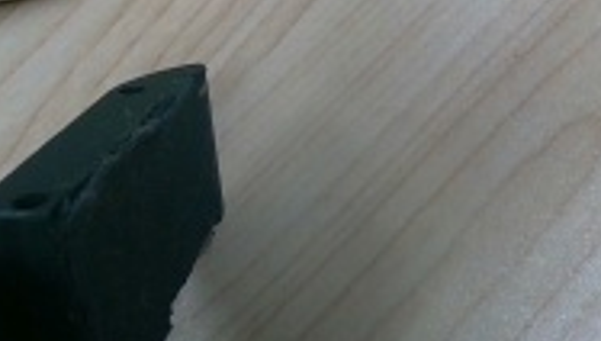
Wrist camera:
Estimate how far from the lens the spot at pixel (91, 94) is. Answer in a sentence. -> The estimated depth of the spot at pixel (91, 94) from the camera is 12 cm.
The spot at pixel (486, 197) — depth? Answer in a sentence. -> The distance from the camera to the spot at pixel (486, 197) comes out to 10 cm.
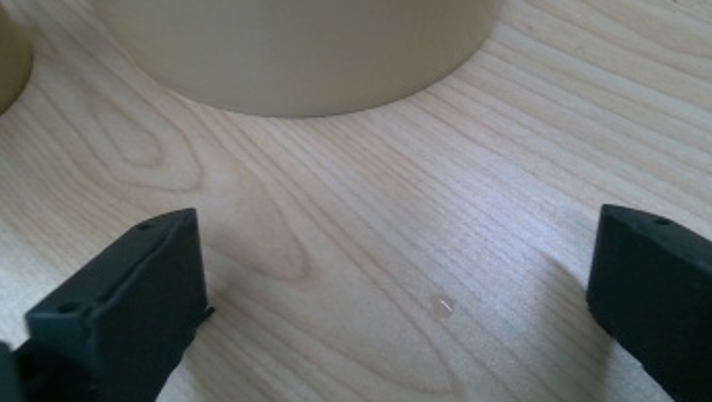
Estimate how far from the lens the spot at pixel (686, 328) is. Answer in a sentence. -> The estimated depth of the spot at pixel (686, 328) from the camera is 6 cm.
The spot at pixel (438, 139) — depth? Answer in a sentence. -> The distance from the camera to the spot at pixel (438, 139) comes out to 12 cm.
